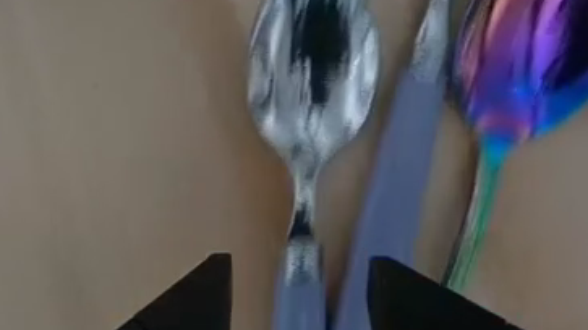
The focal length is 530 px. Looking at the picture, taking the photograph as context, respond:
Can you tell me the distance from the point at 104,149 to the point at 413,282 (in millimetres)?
89

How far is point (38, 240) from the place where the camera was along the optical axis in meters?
0.136

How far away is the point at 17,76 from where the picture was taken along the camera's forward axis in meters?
0.136

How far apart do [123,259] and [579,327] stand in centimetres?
13.3

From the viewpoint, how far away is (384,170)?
14.4 centimetres

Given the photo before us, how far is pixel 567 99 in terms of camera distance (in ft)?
0.455

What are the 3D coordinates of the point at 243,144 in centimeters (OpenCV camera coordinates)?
(-1.4, -0.5, 14.3)

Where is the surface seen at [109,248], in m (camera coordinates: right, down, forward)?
(-0.050, 0.023, 0.138)

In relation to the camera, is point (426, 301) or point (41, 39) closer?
point (426, 301)

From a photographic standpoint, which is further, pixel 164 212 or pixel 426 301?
pixel 164 212

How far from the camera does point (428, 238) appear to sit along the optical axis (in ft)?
0.493

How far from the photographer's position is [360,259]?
14.3 centimetres

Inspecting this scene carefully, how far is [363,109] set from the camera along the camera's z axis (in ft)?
0.455

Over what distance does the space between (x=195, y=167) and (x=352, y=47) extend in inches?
2.03

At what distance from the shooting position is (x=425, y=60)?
145 millimetres

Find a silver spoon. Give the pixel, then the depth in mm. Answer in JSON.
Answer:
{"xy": [310, 44], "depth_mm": 134}

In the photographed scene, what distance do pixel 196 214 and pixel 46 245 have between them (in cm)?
4.1
